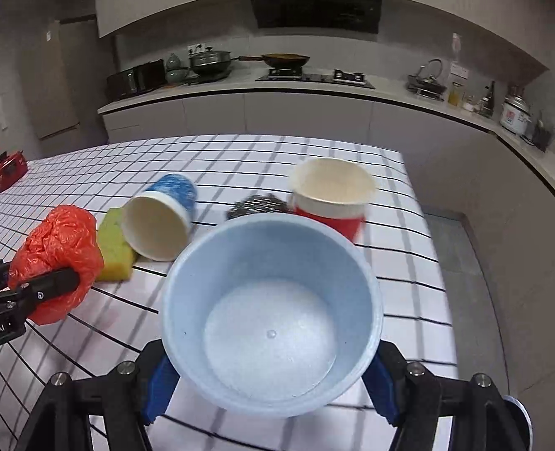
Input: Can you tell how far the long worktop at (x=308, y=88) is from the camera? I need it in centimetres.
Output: 132.2 centimetres
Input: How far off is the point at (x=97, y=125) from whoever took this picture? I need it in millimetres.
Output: 1695 millimetres
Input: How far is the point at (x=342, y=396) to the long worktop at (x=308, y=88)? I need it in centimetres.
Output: 150.1 centimetres
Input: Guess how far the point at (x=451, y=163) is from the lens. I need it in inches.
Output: 53.3 inches
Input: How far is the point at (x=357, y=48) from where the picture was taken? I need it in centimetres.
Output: 147.2 centimetres
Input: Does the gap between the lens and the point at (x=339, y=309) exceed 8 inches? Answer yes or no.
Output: no
